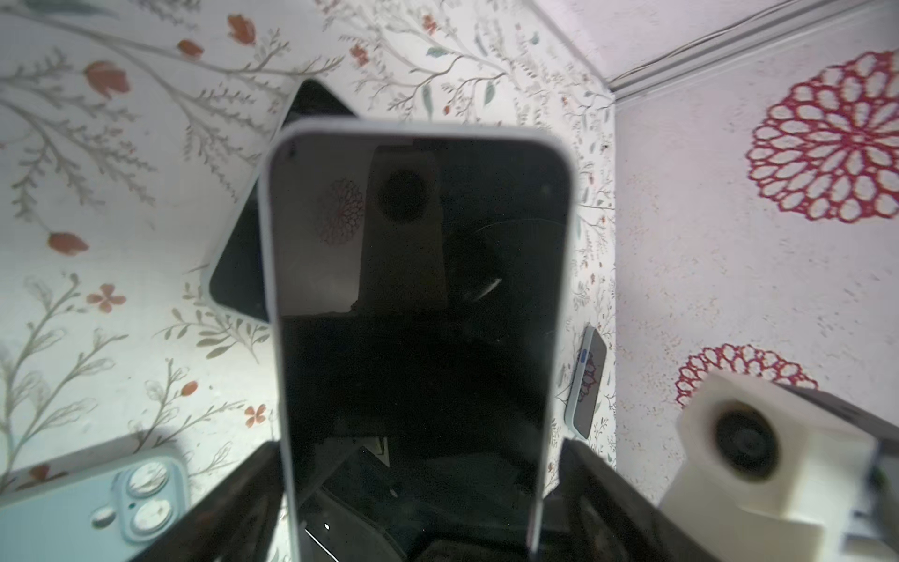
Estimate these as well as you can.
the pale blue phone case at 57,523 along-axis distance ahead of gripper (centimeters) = 1.2
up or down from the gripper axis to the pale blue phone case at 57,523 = down
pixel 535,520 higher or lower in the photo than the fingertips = lower
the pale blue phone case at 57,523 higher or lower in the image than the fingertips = lower
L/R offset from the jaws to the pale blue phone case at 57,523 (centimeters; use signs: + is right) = -15.5
